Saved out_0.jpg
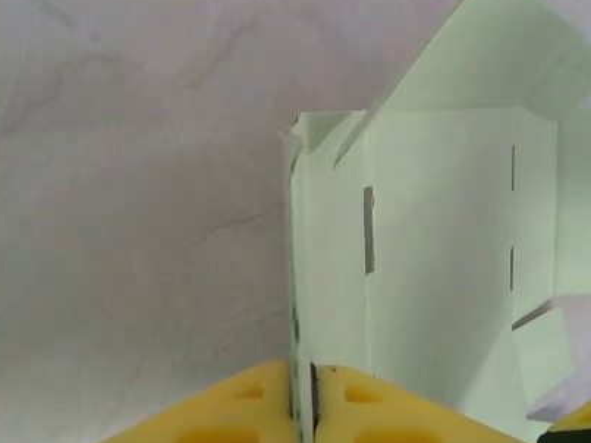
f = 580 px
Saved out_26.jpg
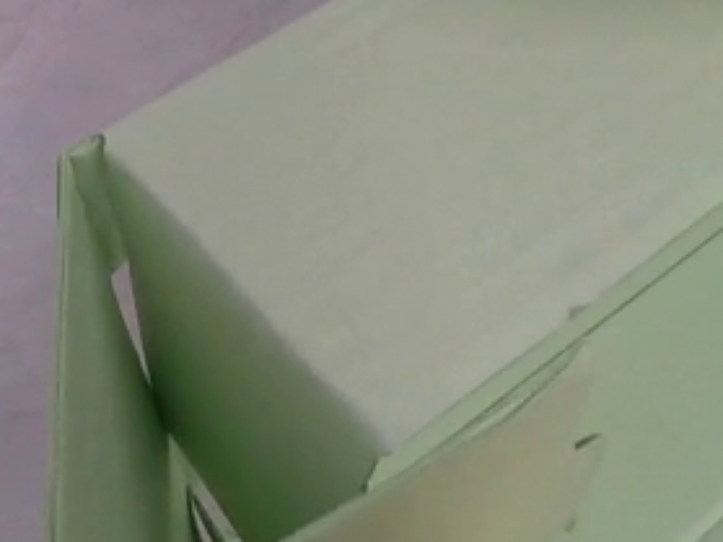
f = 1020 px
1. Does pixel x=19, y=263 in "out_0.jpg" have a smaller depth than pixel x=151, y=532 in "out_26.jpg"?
No
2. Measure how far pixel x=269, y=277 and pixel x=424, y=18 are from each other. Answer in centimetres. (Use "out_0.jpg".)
15.2
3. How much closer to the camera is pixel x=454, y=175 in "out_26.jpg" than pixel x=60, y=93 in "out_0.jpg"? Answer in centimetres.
6.4
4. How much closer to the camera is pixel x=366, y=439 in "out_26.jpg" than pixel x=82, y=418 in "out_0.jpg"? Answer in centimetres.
7.1
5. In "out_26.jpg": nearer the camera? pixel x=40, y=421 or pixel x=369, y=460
pixel x=369, y=460
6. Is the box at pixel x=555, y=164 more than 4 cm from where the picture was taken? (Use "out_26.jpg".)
Yes
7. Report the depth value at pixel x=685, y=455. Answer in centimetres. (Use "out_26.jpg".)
17.1
